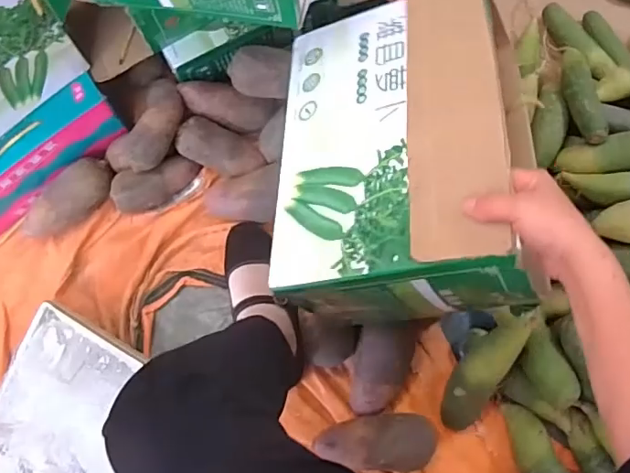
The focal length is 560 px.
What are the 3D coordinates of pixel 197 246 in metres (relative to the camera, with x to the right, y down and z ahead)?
(-0.176, 0.015, 0.832)

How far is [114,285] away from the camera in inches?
32.27

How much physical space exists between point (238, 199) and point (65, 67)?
32.2 cm

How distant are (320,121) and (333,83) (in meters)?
0.050

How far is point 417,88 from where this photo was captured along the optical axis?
0.549 m

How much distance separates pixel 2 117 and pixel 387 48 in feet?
1.799

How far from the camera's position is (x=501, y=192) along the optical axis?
461 mm

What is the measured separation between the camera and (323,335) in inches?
28.48

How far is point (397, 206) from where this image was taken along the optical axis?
0.520 metres

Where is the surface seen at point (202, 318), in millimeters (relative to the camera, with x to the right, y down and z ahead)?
(-168, 123, 822)

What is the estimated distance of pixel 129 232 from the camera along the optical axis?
835mm

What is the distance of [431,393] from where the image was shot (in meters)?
0.773

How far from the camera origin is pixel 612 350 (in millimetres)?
370

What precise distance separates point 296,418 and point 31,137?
561 mm

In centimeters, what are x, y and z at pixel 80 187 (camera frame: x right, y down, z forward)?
(-35.6, -7.5, 80.2)

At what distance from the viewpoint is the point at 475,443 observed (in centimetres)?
75.0

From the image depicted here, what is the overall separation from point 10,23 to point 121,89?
27.9cm
